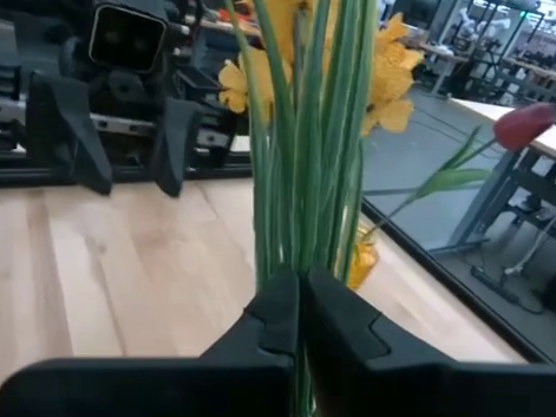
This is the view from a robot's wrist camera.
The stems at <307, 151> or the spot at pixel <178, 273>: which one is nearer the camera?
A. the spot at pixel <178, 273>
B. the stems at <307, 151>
B. the stems at <307, 151>
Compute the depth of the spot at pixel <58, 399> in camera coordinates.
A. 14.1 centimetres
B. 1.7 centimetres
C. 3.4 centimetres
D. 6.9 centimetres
C. 3.4 centimetres
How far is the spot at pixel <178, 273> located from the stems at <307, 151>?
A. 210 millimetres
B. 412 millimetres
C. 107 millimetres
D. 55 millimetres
B. 412 millimetres
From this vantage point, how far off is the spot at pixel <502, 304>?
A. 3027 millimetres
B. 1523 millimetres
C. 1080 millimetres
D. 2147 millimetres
D. 2147 millimetres
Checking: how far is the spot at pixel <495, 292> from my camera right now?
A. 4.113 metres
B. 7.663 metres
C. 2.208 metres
C. 2.208 metres
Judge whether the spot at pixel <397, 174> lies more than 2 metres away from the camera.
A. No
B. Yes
B. Yes
